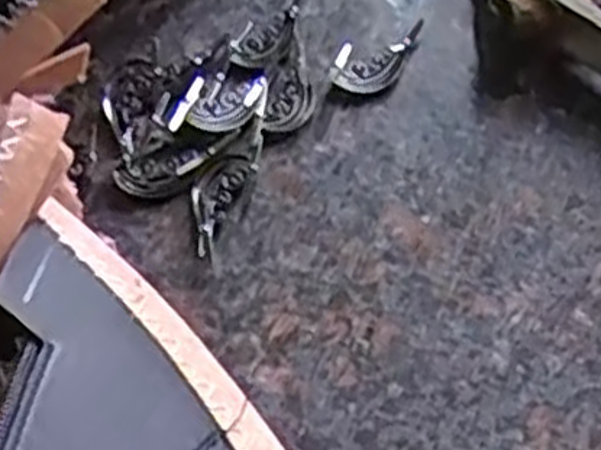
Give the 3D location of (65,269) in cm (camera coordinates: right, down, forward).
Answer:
(-6.0, 1.1, 25.9)

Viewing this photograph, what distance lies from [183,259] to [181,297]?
13 mm

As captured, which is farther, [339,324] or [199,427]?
[339,324]

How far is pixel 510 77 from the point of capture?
0.348 metres

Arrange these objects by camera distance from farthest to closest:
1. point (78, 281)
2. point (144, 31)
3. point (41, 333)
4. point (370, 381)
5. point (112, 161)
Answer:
1. point (144, 31)
2. point (112, 161)
3. point (370, 381)
4. point (78, 281)
5. point (41, 333)

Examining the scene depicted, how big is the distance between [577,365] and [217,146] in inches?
5.28

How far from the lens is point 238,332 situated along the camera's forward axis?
30.1cm

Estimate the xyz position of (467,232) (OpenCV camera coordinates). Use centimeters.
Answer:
(5.3, 0.2, 31.8)

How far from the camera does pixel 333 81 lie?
13.70 inches

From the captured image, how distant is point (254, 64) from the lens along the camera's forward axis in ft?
1.152

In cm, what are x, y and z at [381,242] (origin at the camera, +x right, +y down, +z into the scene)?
(2.6, 0.6, 31.6)

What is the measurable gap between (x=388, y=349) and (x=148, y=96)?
12.2 cm

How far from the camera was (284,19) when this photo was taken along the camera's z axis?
0.362 meters

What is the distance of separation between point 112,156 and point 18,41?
0.056 m

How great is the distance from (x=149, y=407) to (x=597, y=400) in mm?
131

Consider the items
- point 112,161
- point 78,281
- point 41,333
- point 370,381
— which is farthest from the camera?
point 112,161

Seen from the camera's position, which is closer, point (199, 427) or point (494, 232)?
point (199, 427)

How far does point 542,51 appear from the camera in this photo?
344mm

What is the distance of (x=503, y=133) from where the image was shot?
337mm

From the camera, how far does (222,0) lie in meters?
0.371

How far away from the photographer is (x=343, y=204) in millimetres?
324

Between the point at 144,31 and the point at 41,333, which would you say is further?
the point at 144,31

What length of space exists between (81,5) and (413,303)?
132mm
